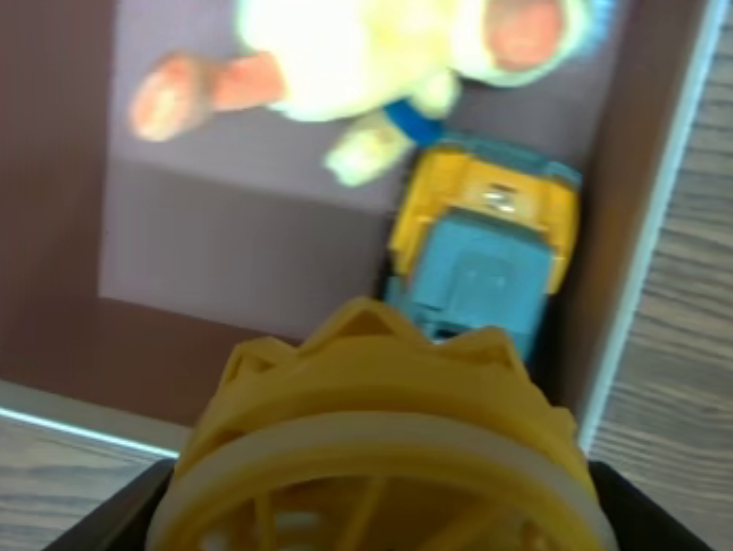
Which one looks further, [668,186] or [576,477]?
[668,186]

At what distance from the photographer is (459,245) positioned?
8.21 inches

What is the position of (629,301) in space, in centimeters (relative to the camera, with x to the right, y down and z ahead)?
(7.0, 0.7, 18.3)

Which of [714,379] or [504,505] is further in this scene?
[714,379]

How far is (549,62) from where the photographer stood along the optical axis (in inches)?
8.14

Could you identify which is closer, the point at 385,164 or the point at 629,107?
the point at 629,107

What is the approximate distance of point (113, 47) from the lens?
0.870ft

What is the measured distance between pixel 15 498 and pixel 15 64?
0.755ft

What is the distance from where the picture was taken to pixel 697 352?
278mm

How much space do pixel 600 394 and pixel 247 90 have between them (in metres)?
0.133

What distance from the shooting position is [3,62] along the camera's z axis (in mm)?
200

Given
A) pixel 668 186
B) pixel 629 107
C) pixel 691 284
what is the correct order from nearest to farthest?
pixel 668 186 < pixel 629 107 < pixel 691 284

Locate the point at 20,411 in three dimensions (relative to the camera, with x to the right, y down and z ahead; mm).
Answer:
(-108, 42, 217)

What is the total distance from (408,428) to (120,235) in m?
0.250

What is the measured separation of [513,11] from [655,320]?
0.470ft

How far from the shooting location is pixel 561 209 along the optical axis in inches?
8.70

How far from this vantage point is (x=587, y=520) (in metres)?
0.069

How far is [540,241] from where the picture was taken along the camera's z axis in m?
0.207

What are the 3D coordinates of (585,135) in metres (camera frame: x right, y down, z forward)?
(0.082, -0.053, 0.256)

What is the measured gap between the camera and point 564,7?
0.204 meters

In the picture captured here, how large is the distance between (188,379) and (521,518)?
20.1 cm

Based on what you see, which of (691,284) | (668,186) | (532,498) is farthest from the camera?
(691,284)

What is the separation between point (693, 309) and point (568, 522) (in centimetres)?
23.4
